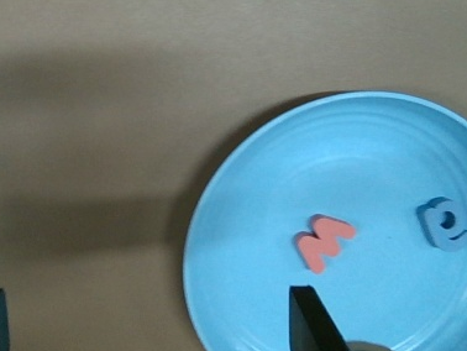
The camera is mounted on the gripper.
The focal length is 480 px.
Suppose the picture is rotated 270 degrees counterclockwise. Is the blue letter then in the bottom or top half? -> bottom
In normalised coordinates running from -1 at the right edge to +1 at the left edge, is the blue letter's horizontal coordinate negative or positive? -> negative
